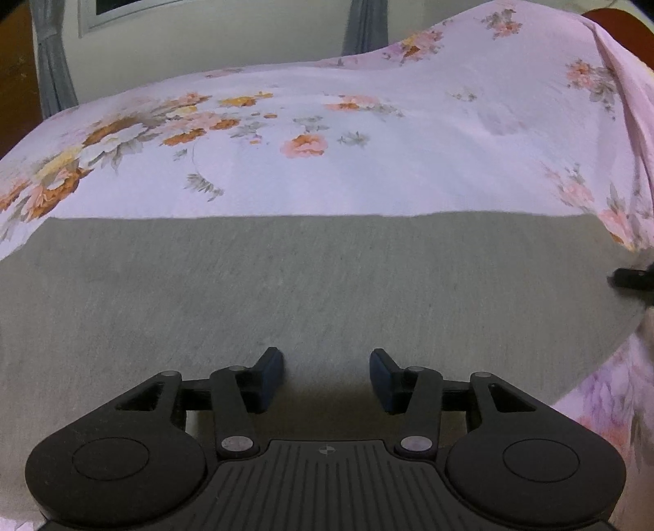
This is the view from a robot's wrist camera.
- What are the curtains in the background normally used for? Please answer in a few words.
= Covering a window
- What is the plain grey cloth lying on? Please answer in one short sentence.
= The plain grey cloth is lying on a floral-patterned sheet.
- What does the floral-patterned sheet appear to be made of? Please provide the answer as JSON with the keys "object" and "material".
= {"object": "floral-patterned sheet", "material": "fabric"}
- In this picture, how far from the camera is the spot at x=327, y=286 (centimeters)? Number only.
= 19.1
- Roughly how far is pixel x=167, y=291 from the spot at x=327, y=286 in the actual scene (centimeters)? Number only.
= 10.2
